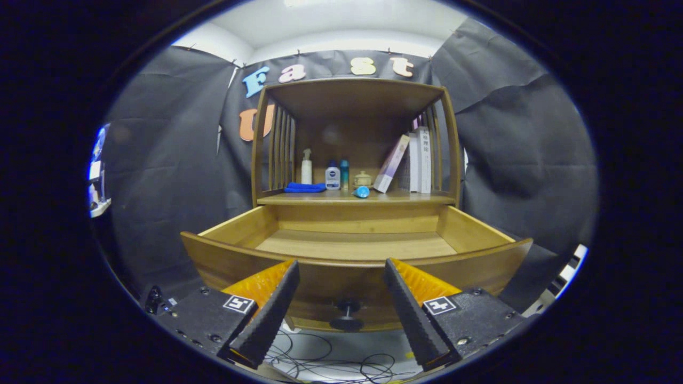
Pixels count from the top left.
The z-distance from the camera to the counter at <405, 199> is 41.5 cm.
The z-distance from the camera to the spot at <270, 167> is 49.1 cm.
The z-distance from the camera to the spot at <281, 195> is 49.0 cm.
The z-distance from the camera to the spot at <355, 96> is 47.2 cm.
